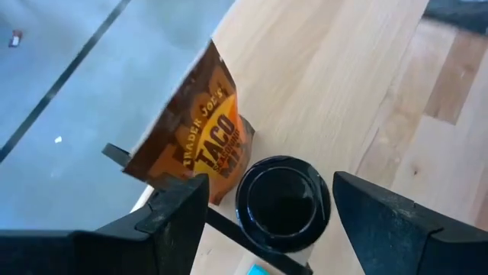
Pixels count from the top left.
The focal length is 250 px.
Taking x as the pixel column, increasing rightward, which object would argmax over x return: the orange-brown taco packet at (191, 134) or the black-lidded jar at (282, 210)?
The black-lidded jar.

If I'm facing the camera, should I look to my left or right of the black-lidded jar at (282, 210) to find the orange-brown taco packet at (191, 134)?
Right.

